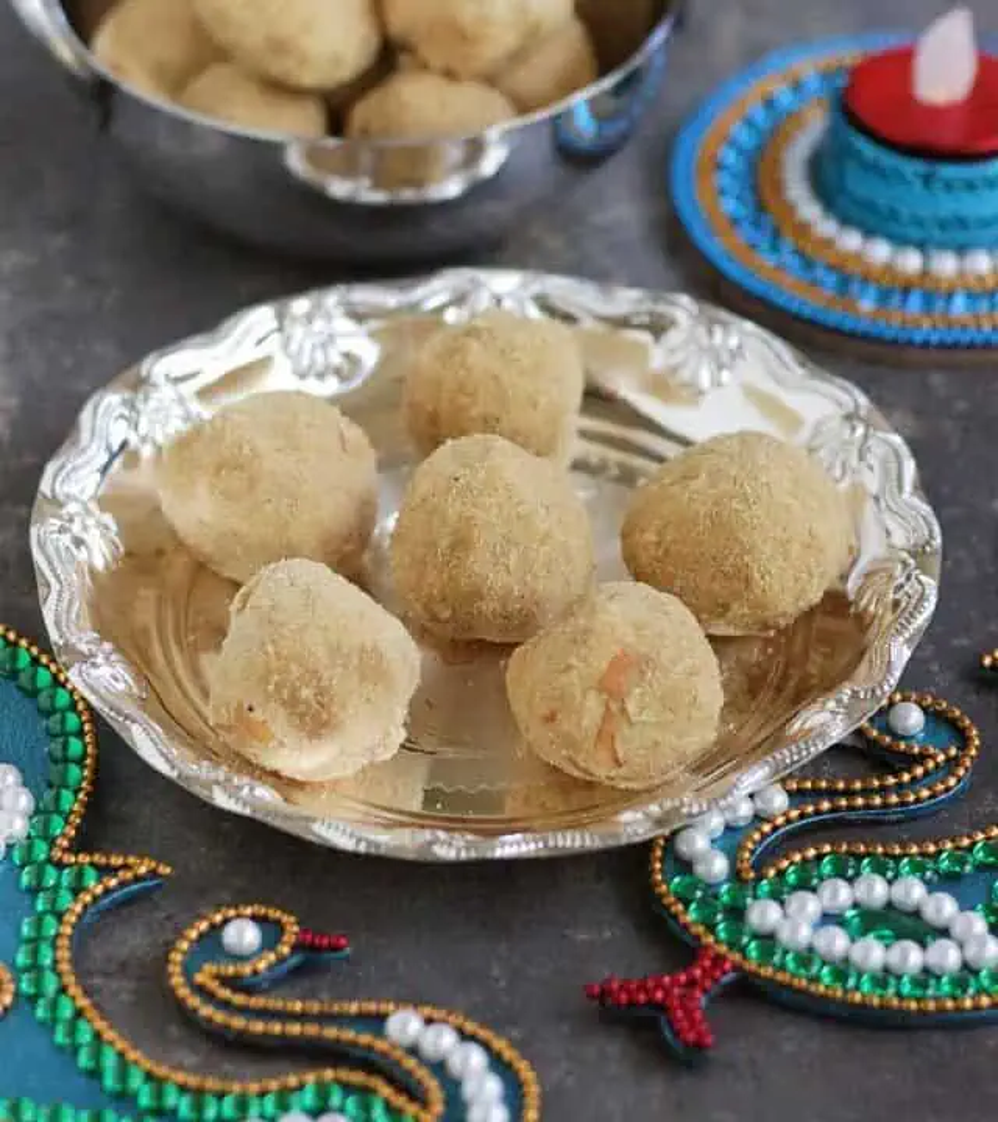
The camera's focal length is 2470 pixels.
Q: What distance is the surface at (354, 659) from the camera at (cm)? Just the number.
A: 46.6
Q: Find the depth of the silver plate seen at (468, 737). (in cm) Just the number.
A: 49.1
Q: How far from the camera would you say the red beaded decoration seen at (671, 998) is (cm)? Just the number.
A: 45.1
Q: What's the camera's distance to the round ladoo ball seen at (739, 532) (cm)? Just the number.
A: 49.1
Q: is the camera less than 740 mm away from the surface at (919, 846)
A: Yes
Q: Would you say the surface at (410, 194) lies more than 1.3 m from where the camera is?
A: No
